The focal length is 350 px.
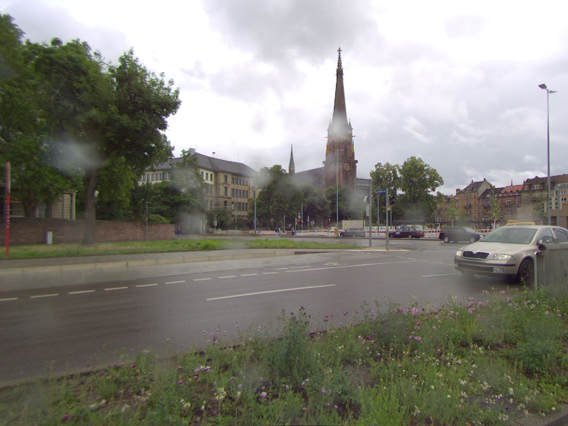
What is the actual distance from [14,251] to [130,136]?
7.17 m

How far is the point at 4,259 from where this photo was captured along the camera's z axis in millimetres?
13286

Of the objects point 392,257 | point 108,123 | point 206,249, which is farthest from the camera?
point 108,123

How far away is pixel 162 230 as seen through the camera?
50.3 meters

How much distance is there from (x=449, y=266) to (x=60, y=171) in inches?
1272

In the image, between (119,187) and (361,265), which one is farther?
(119,187)

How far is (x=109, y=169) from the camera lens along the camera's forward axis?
1412 inches

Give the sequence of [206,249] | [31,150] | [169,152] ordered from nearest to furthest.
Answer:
1. [206,249]
2. [31,150]
3. [169,152]

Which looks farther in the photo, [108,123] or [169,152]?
[169,152]

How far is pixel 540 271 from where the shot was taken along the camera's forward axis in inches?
217

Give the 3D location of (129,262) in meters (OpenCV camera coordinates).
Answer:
(-5.69, 1.79, 13.38)

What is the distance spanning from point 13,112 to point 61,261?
2286 centimetres

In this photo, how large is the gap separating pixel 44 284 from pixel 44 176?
2352 cm

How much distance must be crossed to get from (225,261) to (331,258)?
4.62 m

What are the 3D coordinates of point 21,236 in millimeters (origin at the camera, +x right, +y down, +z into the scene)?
(-22858, 1967, 32175)

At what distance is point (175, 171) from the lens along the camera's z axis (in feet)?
208

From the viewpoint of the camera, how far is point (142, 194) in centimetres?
5905

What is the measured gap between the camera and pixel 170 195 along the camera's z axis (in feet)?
190

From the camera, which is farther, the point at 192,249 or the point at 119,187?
the point at 119,187

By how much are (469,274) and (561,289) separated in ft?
9.05

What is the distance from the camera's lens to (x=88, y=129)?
21.0 metres

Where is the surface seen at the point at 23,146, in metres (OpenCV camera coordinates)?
(-19.39, -4.79, 27.63)

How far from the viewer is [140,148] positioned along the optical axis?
2010 cm
